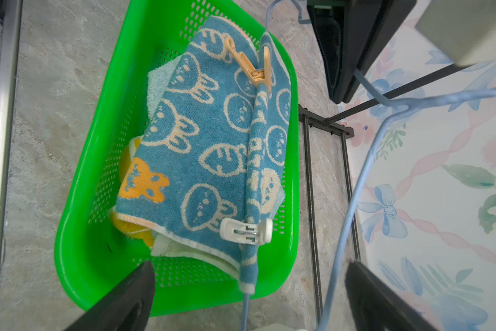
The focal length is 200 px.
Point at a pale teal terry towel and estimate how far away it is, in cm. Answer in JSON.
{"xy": [158, 78], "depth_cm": 24.5}
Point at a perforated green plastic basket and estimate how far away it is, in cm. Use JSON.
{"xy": [73, 226], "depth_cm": 15.0}
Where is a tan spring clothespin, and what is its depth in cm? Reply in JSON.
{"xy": [253, 73], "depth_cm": 22.0}
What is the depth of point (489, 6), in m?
0.062
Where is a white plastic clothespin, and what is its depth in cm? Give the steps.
Position in the image: (246, 231)
Opposite edges: (220, 232), (271, 232)
Size in the image = 271 - 220 = 51 px
Physical size ~ 3.8 cm
Depth = focal length * physical size / size in the image = 200 * 3.8 / 51 = 14.9 cm
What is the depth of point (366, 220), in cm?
63.9
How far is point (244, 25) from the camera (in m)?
0.329
